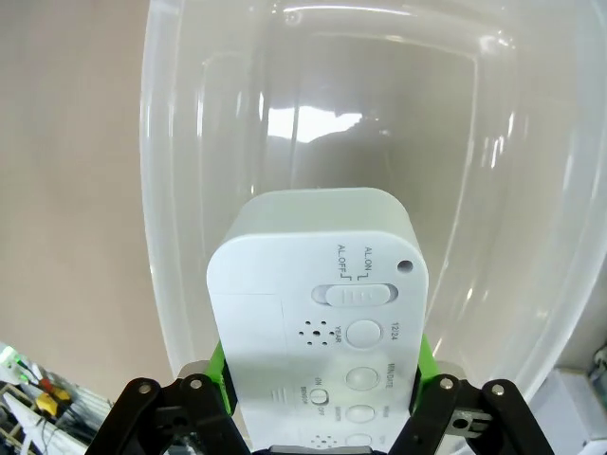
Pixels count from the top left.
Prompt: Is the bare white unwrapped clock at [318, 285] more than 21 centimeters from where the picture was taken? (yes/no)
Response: no

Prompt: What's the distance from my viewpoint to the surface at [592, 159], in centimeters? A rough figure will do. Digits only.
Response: 15

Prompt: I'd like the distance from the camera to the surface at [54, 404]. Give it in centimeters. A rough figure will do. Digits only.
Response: 65

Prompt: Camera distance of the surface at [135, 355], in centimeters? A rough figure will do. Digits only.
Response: 35

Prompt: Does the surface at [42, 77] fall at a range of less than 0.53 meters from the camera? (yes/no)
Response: yes

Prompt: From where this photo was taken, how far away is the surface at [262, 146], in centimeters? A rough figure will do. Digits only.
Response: 23

